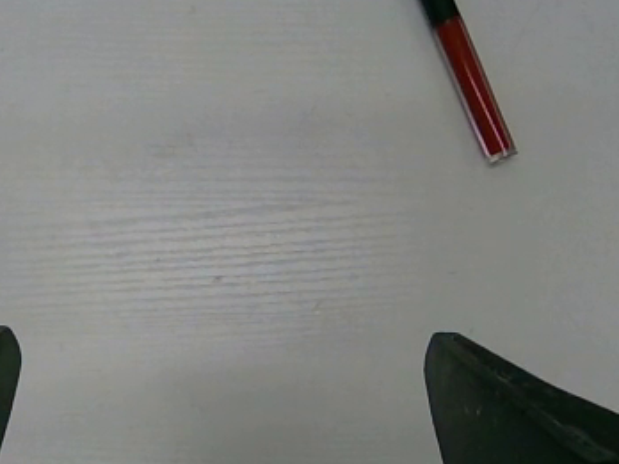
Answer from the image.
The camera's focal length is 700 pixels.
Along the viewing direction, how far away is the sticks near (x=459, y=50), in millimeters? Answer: Around 311 mm
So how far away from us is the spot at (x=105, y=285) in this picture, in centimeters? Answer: Around 29.5 cm
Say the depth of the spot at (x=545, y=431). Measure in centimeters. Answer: Around 9.4 cm
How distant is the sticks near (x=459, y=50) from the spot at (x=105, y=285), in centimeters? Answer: Around 18.4 cm
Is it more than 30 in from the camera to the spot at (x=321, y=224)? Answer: Nope
